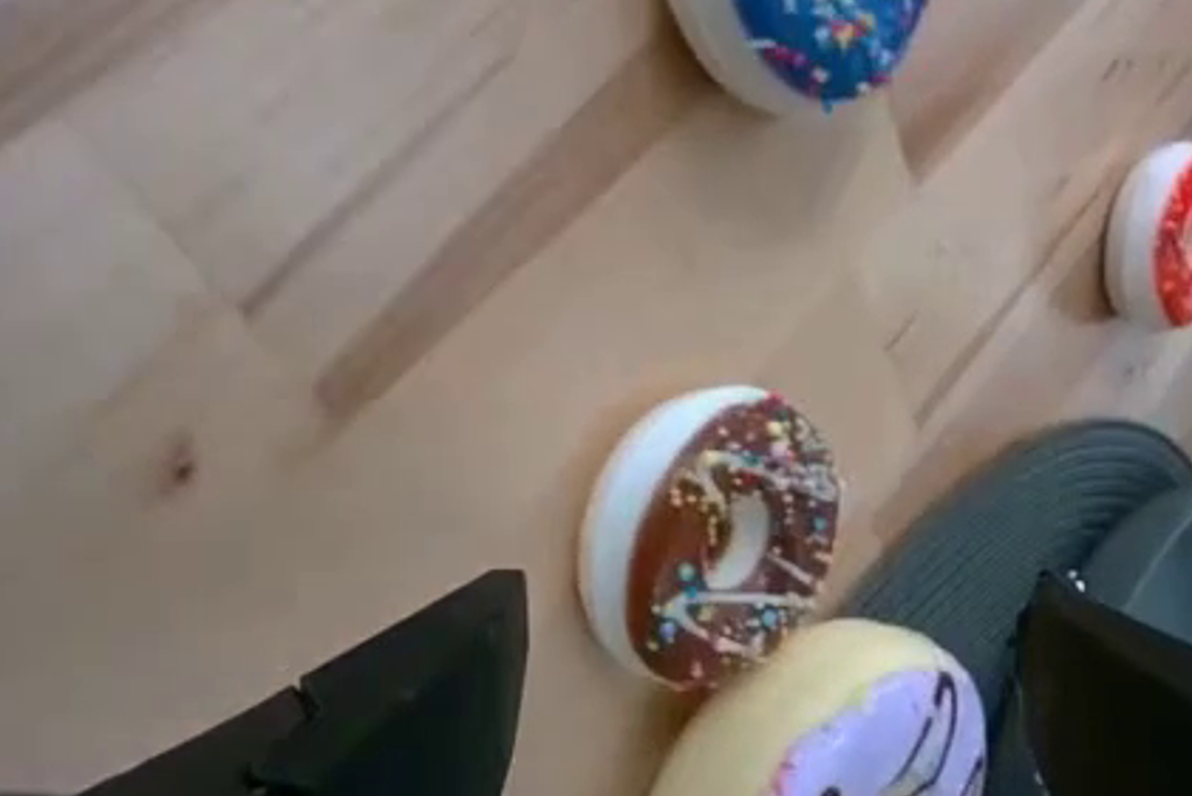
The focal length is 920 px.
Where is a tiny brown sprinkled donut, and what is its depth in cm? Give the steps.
Location: (712, 514)
Edges: (649, 676), (769, 395)
Size in the image = √((769 − 649)² + (676 − 395)²) = 306 px
True size ≈ 4.6 cm
Distance from the camera = focal length × true size ÷ size in the image = 920 × 4.6 ÷ 306 = 13.8 cm
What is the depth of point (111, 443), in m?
0.10
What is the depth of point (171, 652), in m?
0.10
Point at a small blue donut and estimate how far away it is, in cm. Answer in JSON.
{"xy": [831, 26], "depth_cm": 12.5}
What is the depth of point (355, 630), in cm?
11.9
